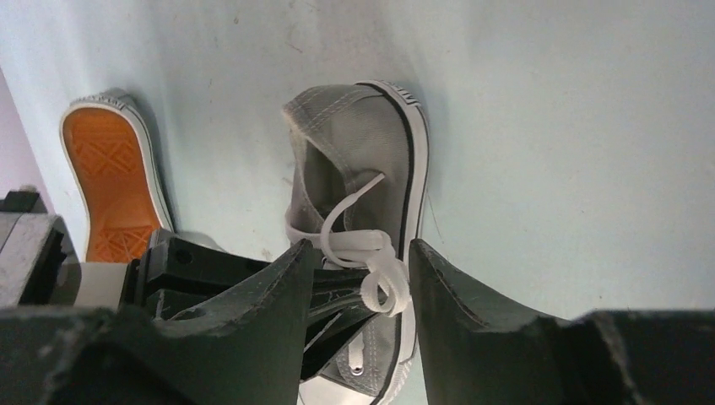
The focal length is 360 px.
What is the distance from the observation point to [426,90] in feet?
0.66

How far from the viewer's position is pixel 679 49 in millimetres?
142

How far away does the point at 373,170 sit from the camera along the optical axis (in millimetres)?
191

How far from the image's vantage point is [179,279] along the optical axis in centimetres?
15.3

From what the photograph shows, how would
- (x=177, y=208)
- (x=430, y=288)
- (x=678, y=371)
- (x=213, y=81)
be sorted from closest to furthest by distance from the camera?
(x=678, y=371), (x=430, y=288), (x=213, y=81), (x=177, y=208)

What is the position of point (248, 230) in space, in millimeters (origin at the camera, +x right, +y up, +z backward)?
(-98, -25, -326)

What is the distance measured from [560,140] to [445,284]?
12.1 cm

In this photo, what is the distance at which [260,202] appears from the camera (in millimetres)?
306

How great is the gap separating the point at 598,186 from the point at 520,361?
0.16 meters

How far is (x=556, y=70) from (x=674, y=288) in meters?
0.12

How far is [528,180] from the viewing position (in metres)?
0.19

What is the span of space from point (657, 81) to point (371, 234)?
13.9 cm

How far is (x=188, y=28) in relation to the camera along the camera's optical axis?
11.51 inches

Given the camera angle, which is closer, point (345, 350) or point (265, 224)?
point (345, 350)

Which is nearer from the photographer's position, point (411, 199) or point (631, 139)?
point (631, 139)

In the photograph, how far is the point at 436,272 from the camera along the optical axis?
10.2cm

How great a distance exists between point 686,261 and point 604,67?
0.09 m

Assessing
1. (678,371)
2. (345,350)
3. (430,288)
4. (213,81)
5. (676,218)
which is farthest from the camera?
(213,81)

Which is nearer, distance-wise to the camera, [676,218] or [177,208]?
[676,218]

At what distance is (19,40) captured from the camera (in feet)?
1.54

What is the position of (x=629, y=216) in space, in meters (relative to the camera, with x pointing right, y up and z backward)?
(0.127, -0.007, -0.167)

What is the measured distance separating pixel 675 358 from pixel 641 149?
16.4 cm

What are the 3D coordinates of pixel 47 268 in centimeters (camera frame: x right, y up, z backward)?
(-10.5, -2.3, -12.3)
